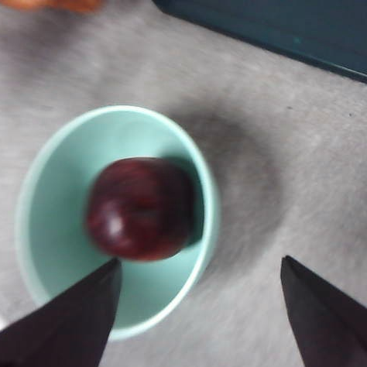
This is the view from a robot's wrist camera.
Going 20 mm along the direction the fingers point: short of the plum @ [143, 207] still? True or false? true
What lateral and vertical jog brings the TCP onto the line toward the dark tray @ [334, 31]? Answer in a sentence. To face the dark tray @ [334, 31] head-on, the hand should translate 77 mm to the right and 82 mm up.
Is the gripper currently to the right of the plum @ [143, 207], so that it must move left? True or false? true
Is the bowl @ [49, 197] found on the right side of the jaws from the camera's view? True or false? false
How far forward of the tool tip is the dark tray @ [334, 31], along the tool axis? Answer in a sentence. In the gripper's forward direction, the gap from the tips to the dark tray @ [334, 31] measures 116 mm.
